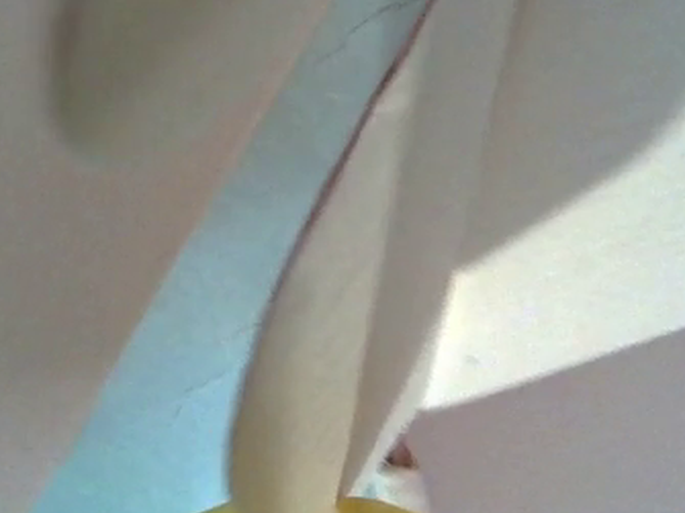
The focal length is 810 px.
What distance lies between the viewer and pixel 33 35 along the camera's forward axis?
0.340ft

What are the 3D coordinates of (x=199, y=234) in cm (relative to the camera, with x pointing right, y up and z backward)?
(-2.8, 0.4, -15.6)

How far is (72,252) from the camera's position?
11.0 centimetres

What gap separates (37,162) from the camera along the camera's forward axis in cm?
10.7

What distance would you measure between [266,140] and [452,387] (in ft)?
0.193

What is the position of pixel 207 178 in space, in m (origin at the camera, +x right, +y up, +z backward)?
(-0.019, 0.011, -0.113)

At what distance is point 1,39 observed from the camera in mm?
103

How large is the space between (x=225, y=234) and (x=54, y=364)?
0.170 feet

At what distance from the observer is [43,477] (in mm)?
116

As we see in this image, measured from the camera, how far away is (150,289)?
114mm

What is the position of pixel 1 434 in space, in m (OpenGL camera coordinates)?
(-0.049, -0.026, -0.113)

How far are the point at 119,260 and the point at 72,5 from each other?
35 mm

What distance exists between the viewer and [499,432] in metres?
0.183

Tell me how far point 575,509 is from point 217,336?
0.314 feet

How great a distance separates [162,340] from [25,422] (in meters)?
0.047

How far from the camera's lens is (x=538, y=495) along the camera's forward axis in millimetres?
189

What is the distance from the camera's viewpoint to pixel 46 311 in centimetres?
11.1
